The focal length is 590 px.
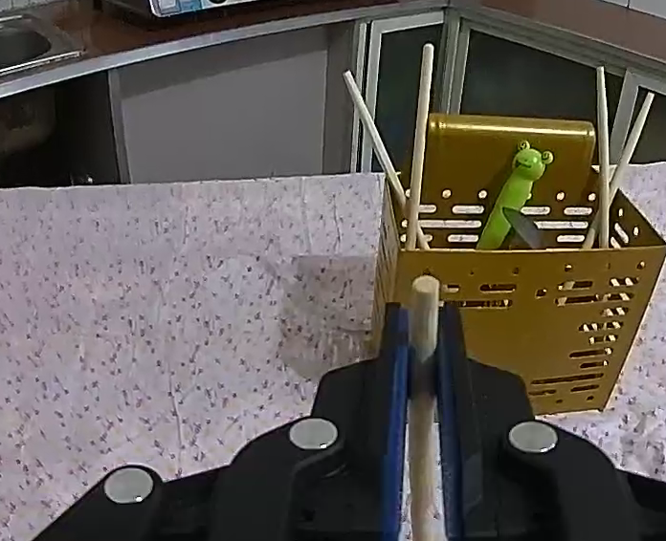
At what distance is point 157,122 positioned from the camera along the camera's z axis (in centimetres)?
106.4

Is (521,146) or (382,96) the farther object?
(382,96)

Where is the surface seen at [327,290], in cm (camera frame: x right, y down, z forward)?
(-0.4, 1.5, 44.5)

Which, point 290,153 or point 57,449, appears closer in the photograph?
point 57,449

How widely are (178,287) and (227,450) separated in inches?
5.90

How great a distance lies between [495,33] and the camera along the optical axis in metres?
1.335

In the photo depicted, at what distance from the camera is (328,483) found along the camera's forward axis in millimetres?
80

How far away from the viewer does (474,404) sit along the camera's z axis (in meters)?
0.090

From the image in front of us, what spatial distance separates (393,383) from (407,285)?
7.66 inches

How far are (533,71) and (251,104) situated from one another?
27.49 inches

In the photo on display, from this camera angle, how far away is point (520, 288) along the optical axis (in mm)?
291

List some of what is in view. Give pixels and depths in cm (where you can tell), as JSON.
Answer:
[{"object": "pale chopstick", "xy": [423, 486]}, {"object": "yellow caddy", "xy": [545, 324], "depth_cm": 30.8}, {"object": "green frog-topped utensil", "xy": [517, 195], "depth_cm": 32.1}, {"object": "tabletop", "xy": [38, 295], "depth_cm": 41.7}]

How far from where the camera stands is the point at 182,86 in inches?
42.16

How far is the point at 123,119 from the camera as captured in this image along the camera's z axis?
3.281ft

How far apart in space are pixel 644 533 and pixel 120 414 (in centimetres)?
33.0

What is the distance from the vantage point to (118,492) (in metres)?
0.074

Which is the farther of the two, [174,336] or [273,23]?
[273,23]

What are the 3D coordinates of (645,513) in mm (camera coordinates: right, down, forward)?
(40, 35, 67)
